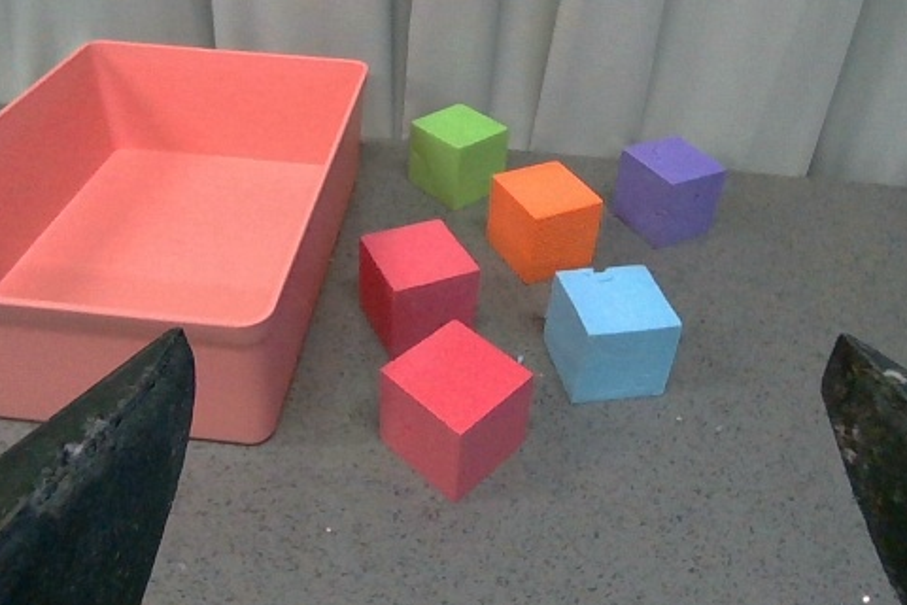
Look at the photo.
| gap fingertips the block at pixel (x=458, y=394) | 11.7 inches |
